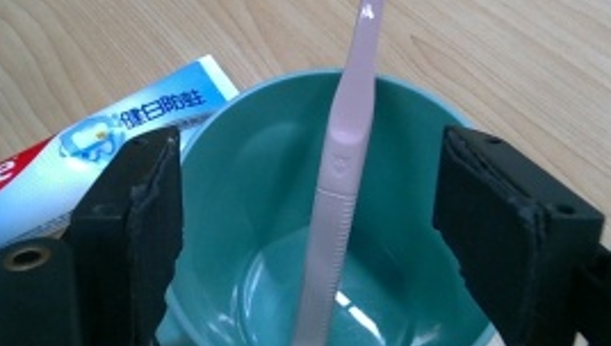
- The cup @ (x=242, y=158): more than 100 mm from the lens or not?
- Yes
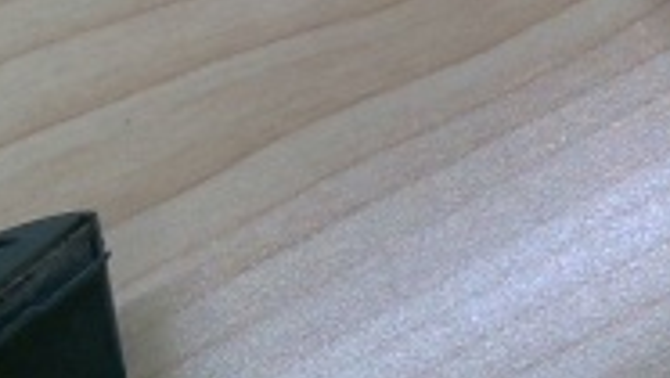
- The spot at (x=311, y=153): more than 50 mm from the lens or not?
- Yes
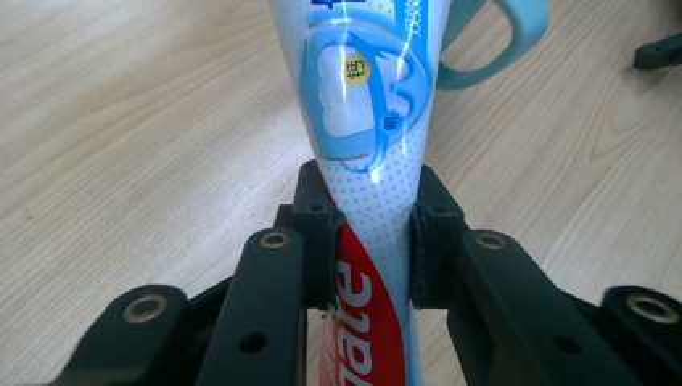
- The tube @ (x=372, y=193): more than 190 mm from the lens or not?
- No
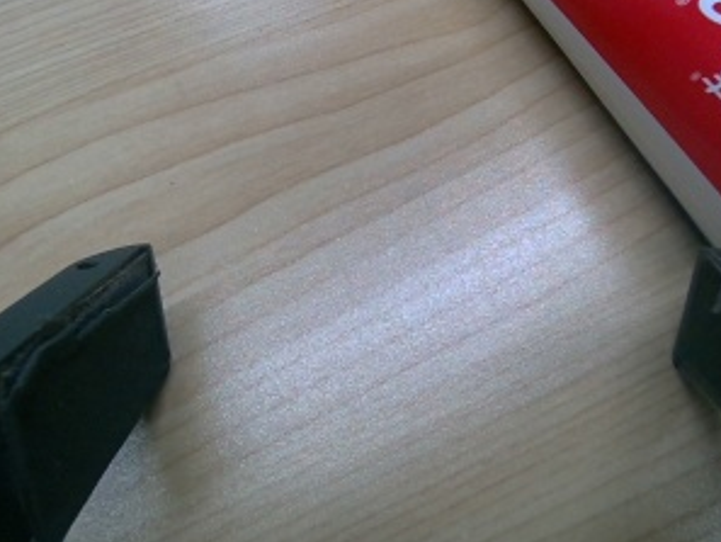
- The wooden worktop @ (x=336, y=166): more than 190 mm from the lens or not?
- No
